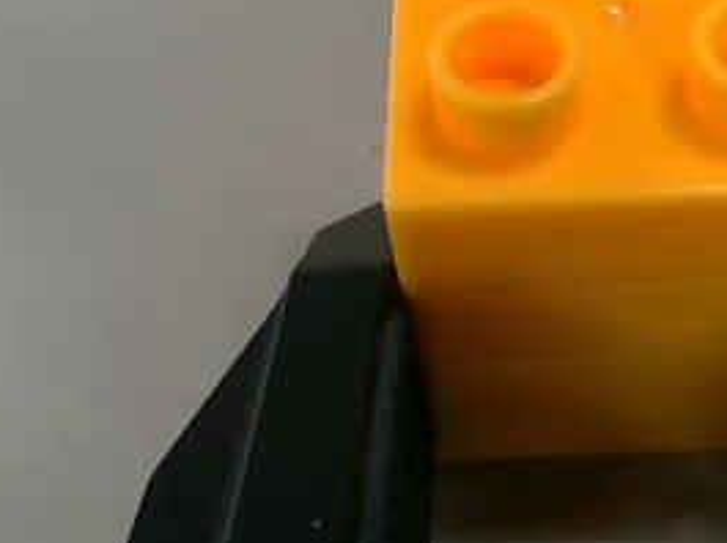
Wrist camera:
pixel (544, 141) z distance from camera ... 6.9 cm
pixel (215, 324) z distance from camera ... 10.5 cm
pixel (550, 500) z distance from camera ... 8.7 cm
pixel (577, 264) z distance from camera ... 7.3 cm
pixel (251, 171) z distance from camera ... 11.7 cm
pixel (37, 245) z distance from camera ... 11.7 cm
